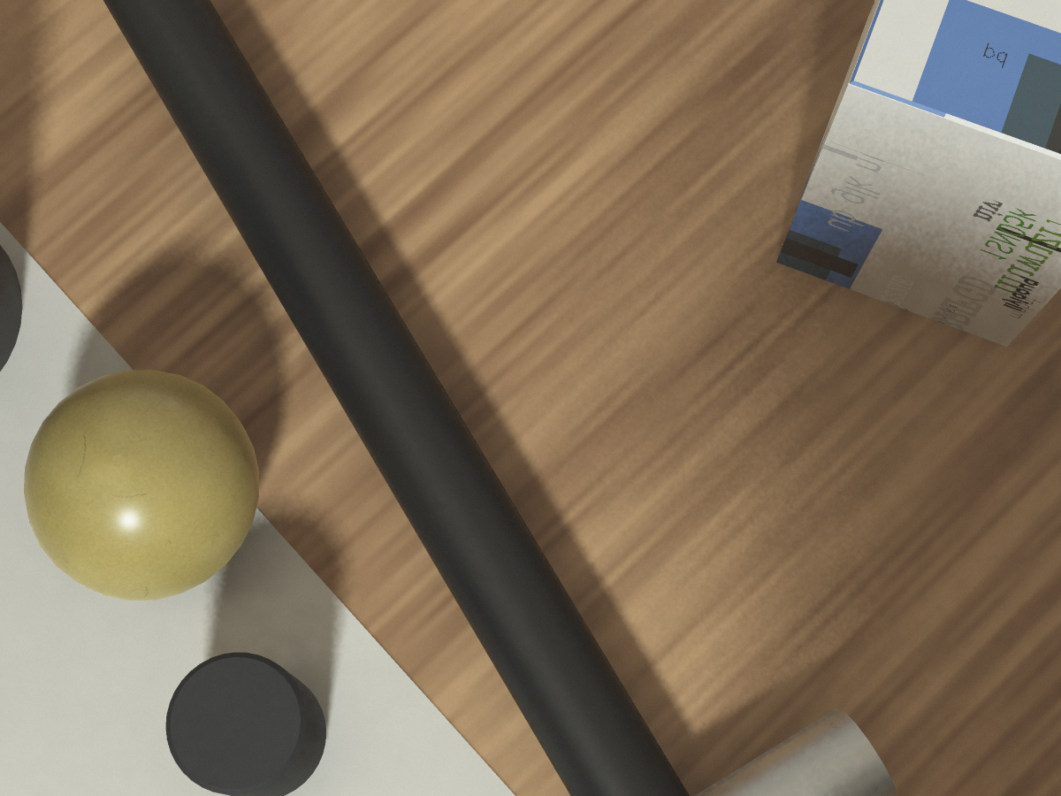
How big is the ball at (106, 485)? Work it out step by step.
Physical size ≈ 5.5 cm
Endpoints: (24, 485), (258, 485)
Apparent size = 258 − 24 = 234 px
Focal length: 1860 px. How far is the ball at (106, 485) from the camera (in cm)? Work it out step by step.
Depth = focal length × physical size ÷ apparent size = 1860 × 5.5 ÷ 234 = 43.7 cm
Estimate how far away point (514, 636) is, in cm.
45.4
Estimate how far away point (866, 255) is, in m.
0.473
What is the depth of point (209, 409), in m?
0.448
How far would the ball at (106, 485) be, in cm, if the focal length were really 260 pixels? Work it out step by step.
Depth = focal length × physical size ÷ apparent size = 260 × 5.5 ÷ 234 = 6.1 cm
